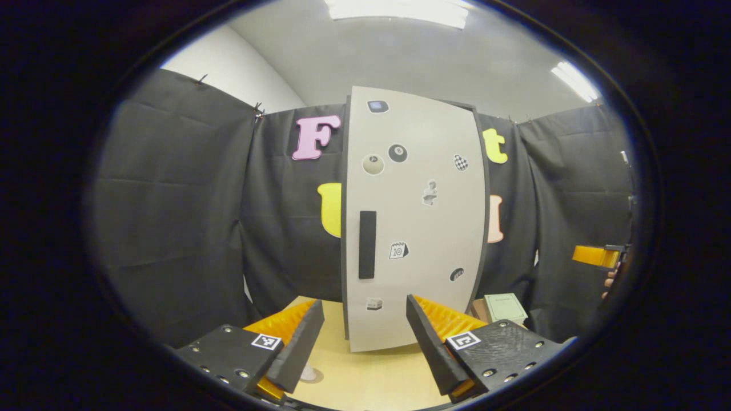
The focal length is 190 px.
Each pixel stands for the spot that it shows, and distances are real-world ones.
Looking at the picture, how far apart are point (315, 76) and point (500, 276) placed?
8.379ft

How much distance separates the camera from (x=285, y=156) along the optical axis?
956 millimetres

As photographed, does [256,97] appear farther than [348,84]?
No

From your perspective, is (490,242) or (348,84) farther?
(348,84)

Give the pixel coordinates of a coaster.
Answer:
[505, 309]

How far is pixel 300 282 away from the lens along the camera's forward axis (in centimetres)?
93.2

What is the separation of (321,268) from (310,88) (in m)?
2.08

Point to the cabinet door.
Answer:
(417,217)

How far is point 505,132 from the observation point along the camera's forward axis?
0.85 metres

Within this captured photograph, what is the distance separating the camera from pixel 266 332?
79mm

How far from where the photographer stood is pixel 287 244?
92.9cm

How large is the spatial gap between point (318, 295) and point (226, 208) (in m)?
0.78

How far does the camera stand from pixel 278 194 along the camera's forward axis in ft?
3.08

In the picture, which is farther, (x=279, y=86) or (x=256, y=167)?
(x=279, y=86)

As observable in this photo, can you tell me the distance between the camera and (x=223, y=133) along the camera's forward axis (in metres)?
0.76

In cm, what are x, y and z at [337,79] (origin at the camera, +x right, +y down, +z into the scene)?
(-28.8, -155.5, 146.5)

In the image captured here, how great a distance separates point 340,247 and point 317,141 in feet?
2.24

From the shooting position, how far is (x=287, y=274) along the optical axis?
0.93 m

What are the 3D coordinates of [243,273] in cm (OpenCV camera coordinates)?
(-74.5, 45.3, 88.1)

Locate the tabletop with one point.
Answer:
(365, 377)
